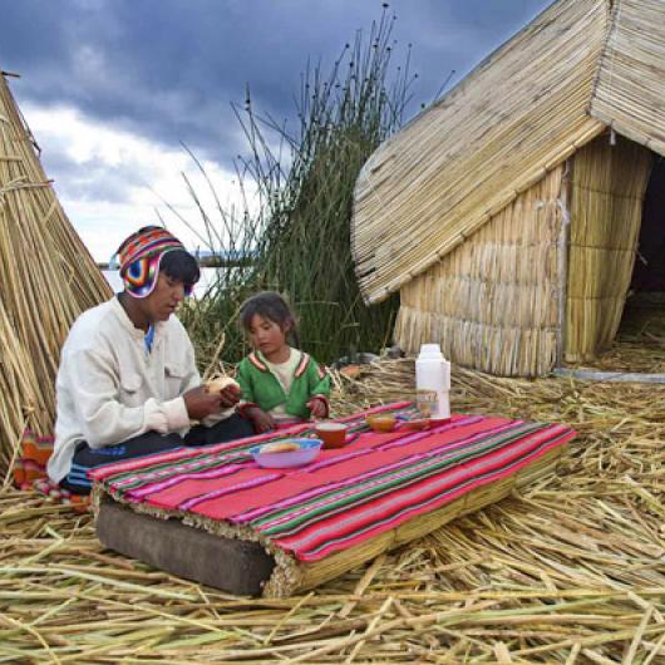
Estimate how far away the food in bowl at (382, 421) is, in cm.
284.0
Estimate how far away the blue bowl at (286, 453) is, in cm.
234.2
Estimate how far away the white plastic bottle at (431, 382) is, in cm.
298.0
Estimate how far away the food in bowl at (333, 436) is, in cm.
260.9
